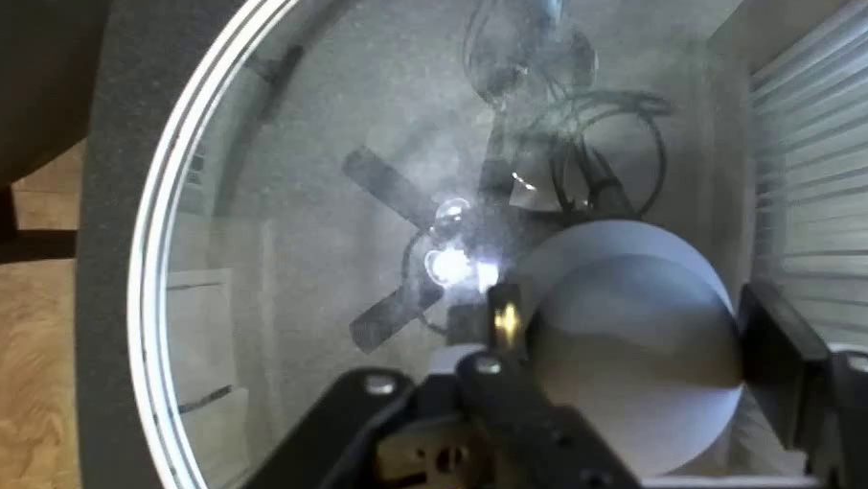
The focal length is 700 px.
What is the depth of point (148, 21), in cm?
23.1
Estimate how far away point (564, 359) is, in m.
0.160
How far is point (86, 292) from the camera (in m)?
0.244
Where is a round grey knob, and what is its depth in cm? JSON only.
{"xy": [640, 366], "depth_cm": 16.0}
